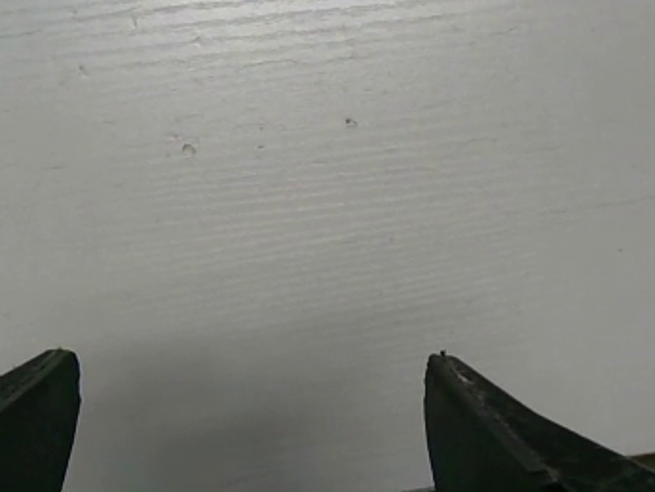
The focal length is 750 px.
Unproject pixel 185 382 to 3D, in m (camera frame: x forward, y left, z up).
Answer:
(0.257, 0.050, -0.048)

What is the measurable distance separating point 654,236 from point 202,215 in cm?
15.5

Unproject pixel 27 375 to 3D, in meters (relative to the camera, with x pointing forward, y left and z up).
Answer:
(0.123, 0.051, -0.022)

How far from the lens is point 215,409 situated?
259mm

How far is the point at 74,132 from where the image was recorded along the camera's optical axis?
0.241 m

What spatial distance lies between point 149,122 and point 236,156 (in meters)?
0.031

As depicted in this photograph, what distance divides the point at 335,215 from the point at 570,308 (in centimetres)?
8.9

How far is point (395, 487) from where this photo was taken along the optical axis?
0.884ft

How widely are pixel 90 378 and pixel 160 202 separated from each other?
0.220ft

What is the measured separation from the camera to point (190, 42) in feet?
0.790

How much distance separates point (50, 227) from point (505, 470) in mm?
193

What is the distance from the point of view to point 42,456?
123 mm

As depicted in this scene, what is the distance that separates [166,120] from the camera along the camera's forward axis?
0.244 metres

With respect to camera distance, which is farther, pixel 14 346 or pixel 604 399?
pixel 604 399

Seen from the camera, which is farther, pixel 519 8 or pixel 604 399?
pixel 604 399

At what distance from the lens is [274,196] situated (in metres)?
0.250

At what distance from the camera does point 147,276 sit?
9.85 inches

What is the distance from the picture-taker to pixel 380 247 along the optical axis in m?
0.256

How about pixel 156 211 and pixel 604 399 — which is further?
pixel 604 399

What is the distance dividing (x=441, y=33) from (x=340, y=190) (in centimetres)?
6.0

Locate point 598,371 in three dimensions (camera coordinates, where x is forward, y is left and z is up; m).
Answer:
(0.269, -0.096, -0.045)
